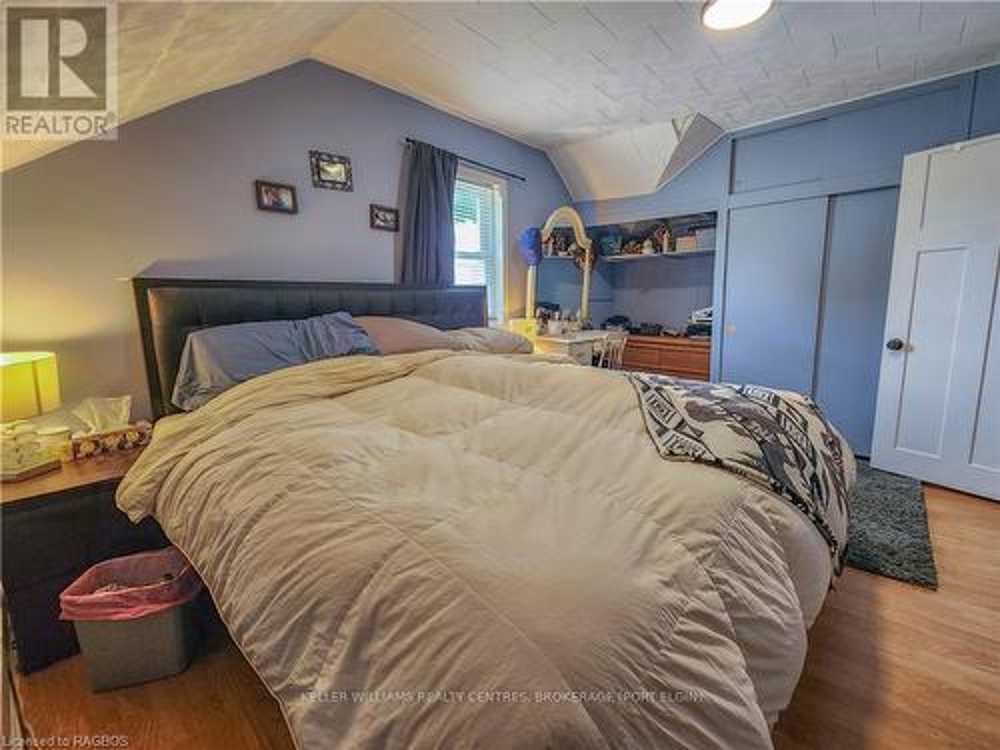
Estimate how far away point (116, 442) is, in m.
1.764
